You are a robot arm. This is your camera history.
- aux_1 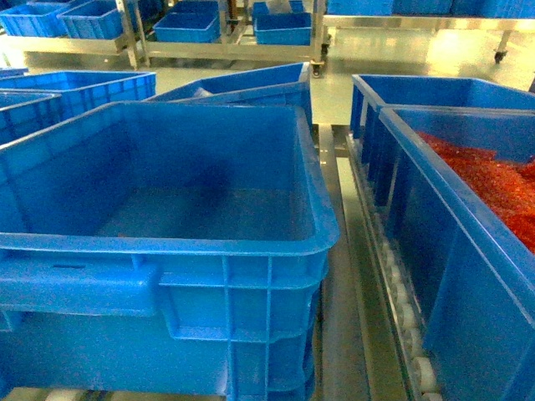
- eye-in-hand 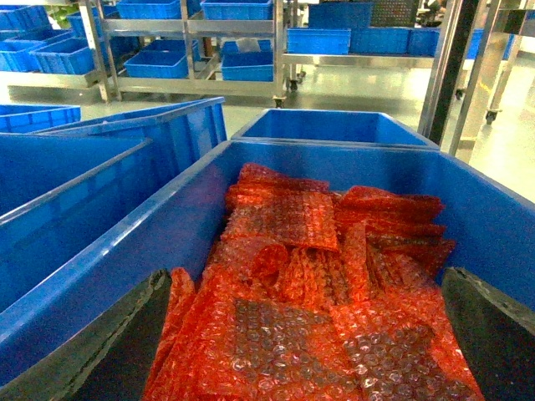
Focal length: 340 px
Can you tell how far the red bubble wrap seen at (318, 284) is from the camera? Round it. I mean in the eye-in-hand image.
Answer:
14 inches
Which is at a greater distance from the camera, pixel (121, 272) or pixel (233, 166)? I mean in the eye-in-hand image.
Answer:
Pixel (233, 166)
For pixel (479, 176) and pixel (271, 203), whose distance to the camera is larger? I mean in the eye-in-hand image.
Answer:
Pixel (271, 203)
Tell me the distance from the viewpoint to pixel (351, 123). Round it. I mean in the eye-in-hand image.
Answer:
39 inches
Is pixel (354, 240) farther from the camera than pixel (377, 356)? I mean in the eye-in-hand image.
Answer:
Yes
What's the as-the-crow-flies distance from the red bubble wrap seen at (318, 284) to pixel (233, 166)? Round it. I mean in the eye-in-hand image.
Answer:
11 inches
